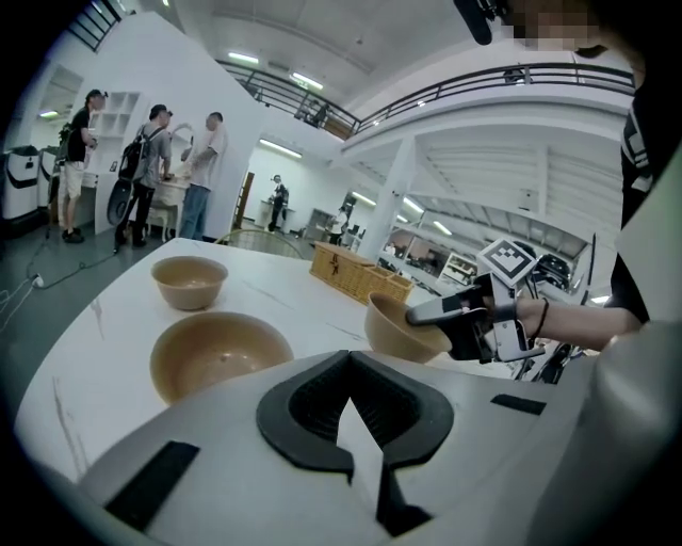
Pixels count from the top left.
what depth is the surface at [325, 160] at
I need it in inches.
175.5 in.

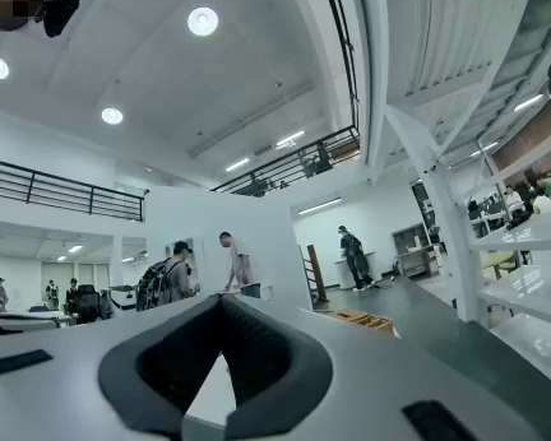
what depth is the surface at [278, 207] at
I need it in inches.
134.0 in.

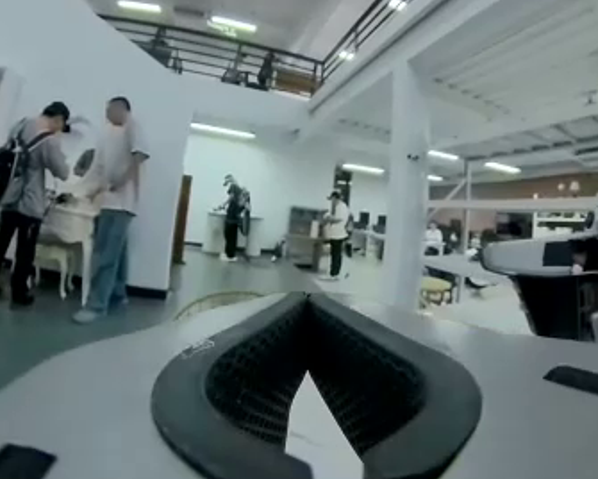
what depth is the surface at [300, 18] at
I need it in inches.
214.8 in.

